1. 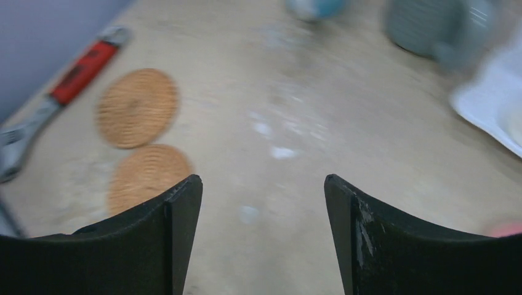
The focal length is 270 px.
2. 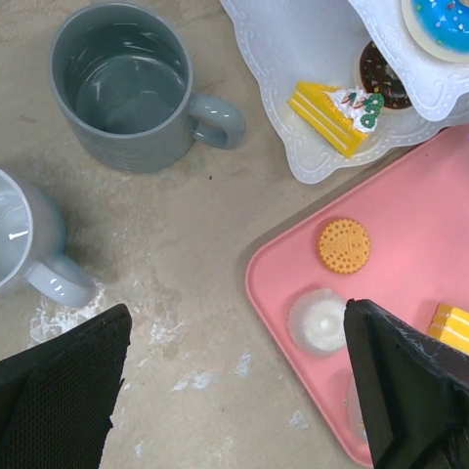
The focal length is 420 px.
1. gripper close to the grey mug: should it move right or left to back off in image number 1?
left
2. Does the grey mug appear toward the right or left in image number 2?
left
